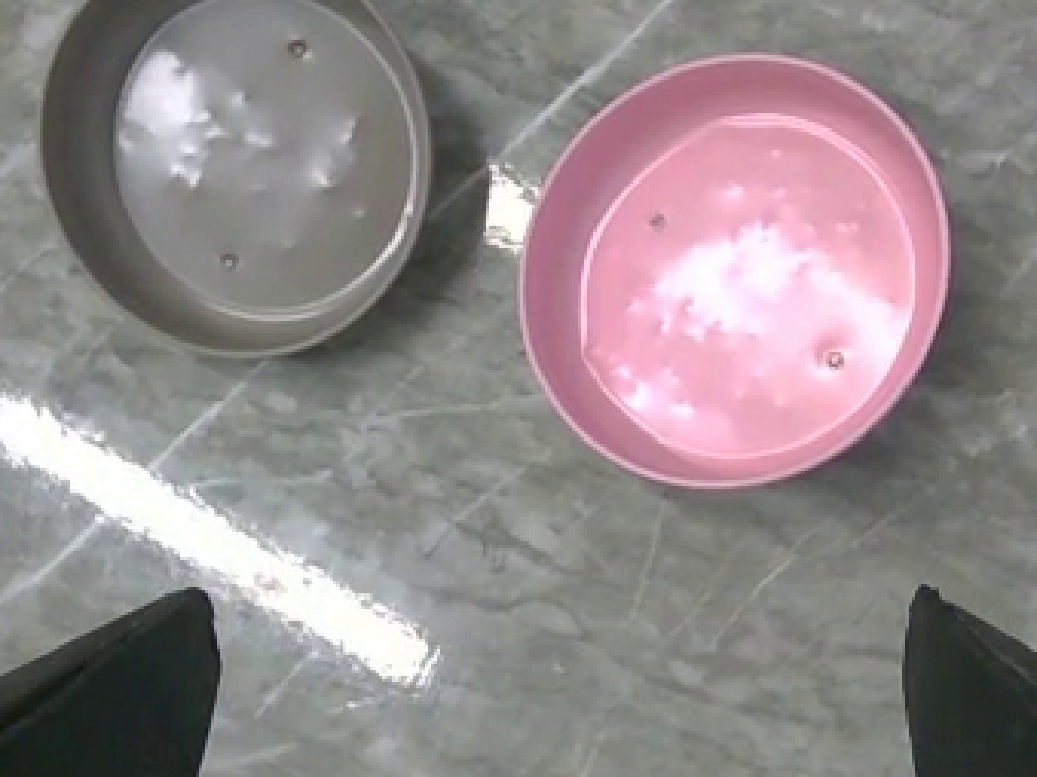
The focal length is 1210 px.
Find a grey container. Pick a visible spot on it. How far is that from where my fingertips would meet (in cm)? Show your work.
Where the fingertips would meet: at (552, 623), depth ≈ 14.9 cm
Grey container: at (237, 114), depth ≈ 34.7 cm
Forward = object depth - fingertip depth = 34.7 - 14.9 = 19.8 cm
Right of the fingertips ≈ -9.8 cm
Down from the fingertips ≈ -12.2 cm
Straight-line distance = √(forward² + right² + down²) = √(19.8² + (-9.8)² + (-12.2)²) = 25.2 cm
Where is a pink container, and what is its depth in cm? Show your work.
Pixel: (738, 252)
Edges: (735, 56), (735, 487)
Span in the image = 487 - 56 = 431 px
True span ≈ 11.2 cm
Depth = focal length · true span / span in the image = 1210 · 11.2 / 431 = 31.4 cm
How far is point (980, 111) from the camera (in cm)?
32.6
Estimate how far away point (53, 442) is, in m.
0.370
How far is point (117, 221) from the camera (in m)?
0.351
